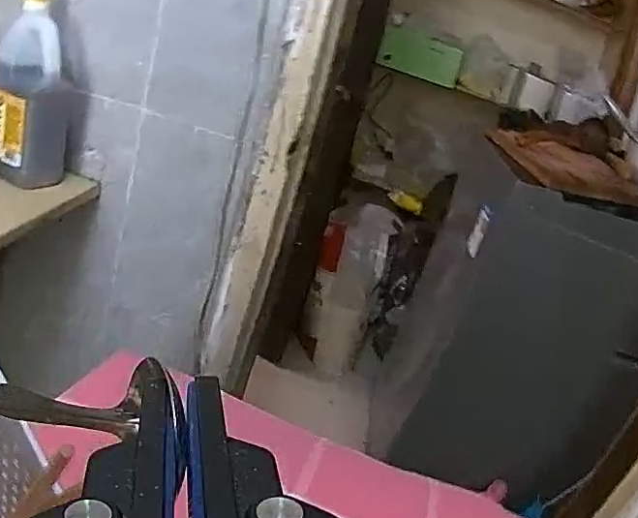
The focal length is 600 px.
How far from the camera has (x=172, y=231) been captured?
2.593 ft

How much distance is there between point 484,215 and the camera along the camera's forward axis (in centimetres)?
116.7

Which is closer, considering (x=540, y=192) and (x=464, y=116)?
(x=540, y=192)

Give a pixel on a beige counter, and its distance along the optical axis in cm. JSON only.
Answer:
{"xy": [9, 212], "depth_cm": 63.5}

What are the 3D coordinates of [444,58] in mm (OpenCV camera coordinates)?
(400, -586, 1702)

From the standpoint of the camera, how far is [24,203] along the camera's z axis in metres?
0.668

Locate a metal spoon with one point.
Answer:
[57,411]

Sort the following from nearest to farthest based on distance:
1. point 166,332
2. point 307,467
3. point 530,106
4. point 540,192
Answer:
1. point 307,467
2. point 166,332
3. point 540,192
4. point 530,106

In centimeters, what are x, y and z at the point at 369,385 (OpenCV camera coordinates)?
(16.4, 38.6, 181.4)

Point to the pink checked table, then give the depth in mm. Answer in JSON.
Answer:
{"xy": [357, 493], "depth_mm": 425}

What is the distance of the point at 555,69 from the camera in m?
1.839

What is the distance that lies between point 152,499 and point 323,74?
2.288ft

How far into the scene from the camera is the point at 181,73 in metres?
0.701

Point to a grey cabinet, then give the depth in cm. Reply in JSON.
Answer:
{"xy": [551, 289], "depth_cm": 108.4}

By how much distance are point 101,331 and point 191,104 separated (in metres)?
0.395

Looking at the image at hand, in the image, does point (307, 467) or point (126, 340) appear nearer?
point (307, 467)

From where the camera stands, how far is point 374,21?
149.9cm

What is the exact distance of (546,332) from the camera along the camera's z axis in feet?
3.668

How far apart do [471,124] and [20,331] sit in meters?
1.513

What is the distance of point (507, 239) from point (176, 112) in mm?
647

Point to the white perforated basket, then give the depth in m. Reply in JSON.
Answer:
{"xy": [9, 464], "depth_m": 0.235}

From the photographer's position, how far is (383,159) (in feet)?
6.367
